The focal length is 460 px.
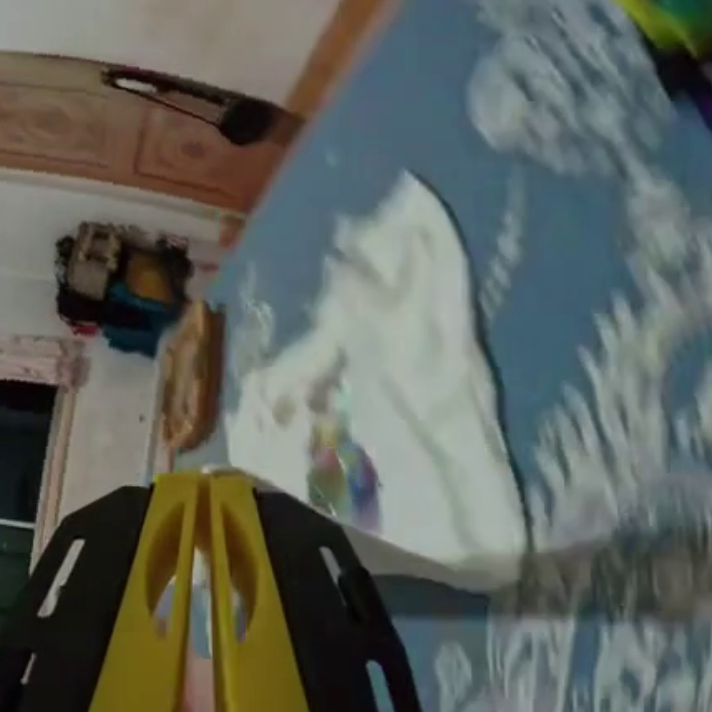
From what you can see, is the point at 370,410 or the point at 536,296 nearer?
the point at 536,296

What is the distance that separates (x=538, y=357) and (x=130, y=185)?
3.699 m

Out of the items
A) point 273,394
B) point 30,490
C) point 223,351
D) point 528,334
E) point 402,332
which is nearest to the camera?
point 528,334

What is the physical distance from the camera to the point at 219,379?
136.7cm

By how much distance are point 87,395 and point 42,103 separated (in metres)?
2.480

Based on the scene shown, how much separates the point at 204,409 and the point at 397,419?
841 millimetres

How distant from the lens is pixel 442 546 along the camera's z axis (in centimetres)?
50.0

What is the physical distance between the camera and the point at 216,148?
318.2cm

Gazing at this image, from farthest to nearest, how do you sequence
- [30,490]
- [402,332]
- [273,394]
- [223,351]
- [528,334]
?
1. [30,490]
2. [223,351]
3. [273,394]
4. [402,332]
5. [528,334]

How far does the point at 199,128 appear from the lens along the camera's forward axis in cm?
300.9

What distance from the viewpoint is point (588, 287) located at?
438 millimetres

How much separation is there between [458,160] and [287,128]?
2818 mm

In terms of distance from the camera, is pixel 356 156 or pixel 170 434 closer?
pixel 356 156

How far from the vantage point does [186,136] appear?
3.051 meters

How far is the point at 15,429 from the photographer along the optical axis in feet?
11.283

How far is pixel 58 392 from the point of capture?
3.662 meters

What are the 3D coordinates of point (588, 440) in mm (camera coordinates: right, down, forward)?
(210, 61, 402)

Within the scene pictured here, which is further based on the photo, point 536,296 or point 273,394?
point 273,394

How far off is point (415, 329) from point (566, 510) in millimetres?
320

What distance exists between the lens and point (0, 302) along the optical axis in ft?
11.808

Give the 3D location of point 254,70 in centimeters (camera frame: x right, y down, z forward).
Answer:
(-47.3, -177.8, 264.9)

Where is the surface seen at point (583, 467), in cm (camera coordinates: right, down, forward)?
(20.7, 8.4, 39.9)

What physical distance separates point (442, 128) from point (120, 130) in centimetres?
306.7
